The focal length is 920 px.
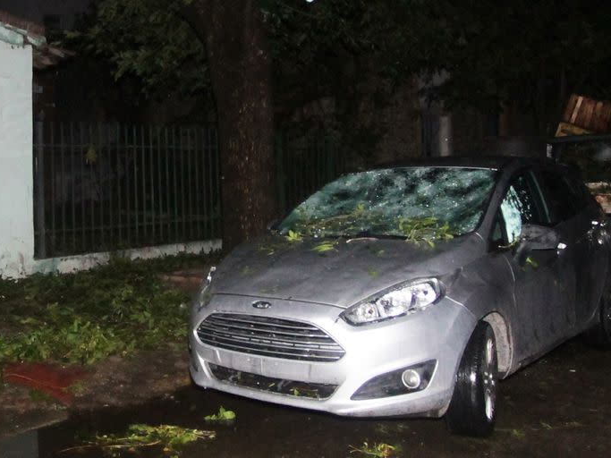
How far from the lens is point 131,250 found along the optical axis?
1107 cm

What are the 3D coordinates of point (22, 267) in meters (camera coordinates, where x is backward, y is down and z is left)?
(-10.06, 0.42, 3.12)

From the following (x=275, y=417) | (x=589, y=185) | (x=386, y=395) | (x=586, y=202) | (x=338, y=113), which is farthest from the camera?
(x=338, y=113)

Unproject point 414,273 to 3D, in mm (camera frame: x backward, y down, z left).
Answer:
(-5229, 253, -622)

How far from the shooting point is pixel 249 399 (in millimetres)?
5458

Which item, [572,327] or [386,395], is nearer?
[386,395]

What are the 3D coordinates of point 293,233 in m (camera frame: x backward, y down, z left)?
(-6.29, 0.03, 0.08)

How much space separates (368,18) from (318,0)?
0.90 meters

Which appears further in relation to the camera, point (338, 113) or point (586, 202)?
point (338, 113)

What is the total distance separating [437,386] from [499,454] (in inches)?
22.6

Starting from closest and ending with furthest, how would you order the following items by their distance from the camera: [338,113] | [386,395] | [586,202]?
[386,395]
[586,202]
[338,113]

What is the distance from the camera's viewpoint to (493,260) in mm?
5645

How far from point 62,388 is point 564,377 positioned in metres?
3.70

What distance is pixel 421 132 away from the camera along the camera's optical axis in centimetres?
1613

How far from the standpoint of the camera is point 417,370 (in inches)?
195

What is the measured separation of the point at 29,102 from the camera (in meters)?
10.2

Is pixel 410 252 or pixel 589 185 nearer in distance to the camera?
pixel 410 252

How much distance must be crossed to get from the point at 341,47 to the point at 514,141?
5035 mm

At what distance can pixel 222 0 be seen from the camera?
9.11m

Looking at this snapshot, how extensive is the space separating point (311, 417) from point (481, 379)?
4.10 ft

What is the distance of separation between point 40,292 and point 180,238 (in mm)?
2999

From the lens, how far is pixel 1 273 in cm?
989

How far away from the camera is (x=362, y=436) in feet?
17.9
